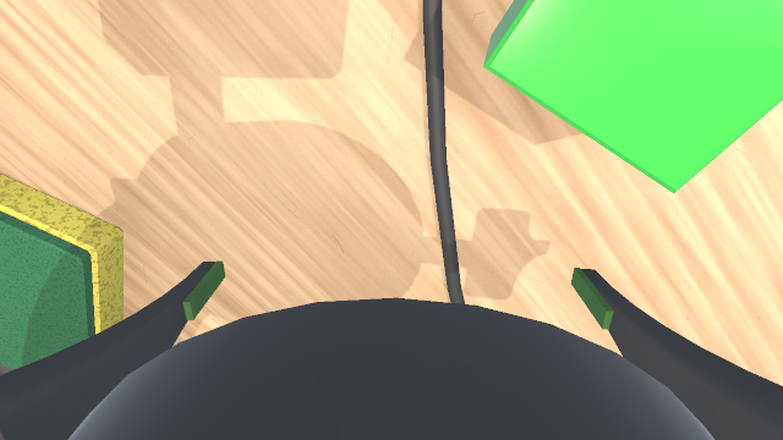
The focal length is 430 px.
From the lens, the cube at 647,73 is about 7.5 cm away.
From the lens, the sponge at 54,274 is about 17.9 cm away.
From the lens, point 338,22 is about 12.6 cm away.
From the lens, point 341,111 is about 14.0 cm away.
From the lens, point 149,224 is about 18.7 cm away.
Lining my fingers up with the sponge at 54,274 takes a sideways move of 14.4 cm left.
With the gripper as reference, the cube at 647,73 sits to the right.
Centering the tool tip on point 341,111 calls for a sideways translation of 1.9 cm left.
